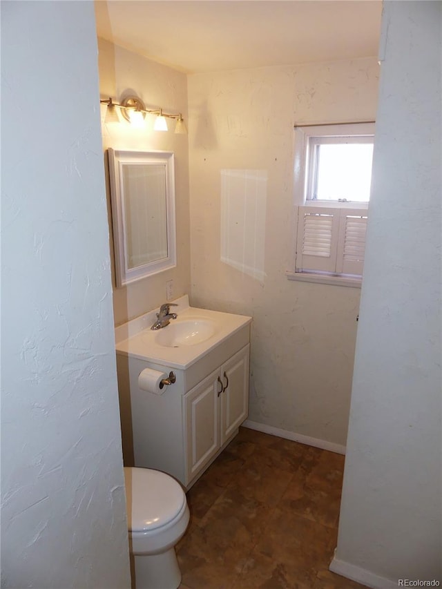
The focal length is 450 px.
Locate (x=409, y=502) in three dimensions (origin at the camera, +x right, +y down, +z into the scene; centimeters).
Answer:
(73, 80, 173)

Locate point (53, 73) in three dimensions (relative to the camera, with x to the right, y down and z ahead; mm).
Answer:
(-327, -432, 875)

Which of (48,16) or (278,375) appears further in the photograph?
(278,375)

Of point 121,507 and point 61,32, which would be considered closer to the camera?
point 61,32

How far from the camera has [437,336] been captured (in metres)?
1.53

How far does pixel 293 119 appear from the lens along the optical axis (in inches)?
98.8

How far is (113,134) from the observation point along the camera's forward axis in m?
2.18

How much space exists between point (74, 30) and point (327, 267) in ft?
6.45

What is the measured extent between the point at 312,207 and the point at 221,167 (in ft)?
2.05

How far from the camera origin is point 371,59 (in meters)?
2.27

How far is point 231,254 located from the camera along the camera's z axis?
9.43 feet

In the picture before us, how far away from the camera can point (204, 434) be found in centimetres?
243

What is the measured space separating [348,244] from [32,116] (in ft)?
6.58

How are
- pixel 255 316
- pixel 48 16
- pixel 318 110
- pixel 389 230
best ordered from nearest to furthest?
pixel 48 16
pixel 389 230
pixel 318 110
pixel 255 316

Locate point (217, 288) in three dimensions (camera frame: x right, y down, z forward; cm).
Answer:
(-3, -4, 298)

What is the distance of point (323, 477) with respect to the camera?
8.60ft

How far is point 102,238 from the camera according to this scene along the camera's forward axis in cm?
107

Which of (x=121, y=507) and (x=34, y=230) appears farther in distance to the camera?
(x=121, y=507)

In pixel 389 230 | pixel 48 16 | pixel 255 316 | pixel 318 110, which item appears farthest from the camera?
pixel 255 316

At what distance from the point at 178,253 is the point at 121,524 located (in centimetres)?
184

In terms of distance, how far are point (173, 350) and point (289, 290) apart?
0.86 meters

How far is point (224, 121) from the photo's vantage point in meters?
2.69

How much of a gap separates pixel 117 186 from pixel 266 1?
1.09m
